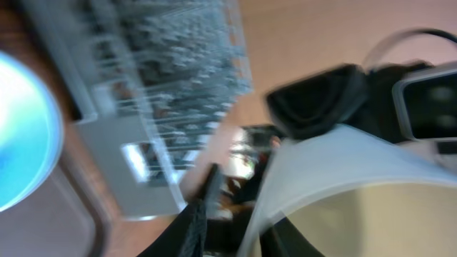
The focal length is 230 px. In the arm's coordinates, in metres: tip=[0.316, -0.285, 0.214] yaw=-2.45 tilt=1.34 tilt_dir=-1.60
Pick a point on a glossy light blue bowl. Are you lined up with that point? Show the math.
Glossy light blue bowl: pixel (31, 117)
Going straight down, the gripper lands: left of the picture
Error right in the picture: about 0.019 m
Error up in the picture: about 0.076 m
Picture right, in the arm's axes = (cos(yaw), sin(yaw)) = (cos(-2.45), sin(-2.45)) = (-0.770, -0.638)
Picture up, in the arm's axes = (-sin(yaw), cos(yaw)) = (0.638, -0.770)
Move = error right * picture right + error up * picture up = 0.019 * (-0.770, -0.638) + 0.076 * (0.638, -0.770) = (0.034, -0.071) m
Target = tip + move = (0.316, -0.285) + (0.034, -0.071) = (0.350, -0.356) m
Distance to move = sqrt(0.034^2 + (-0.071)^2) = 0.079 m
Lined up (within 0.02 m)? 0.079 >= 0.02, so no
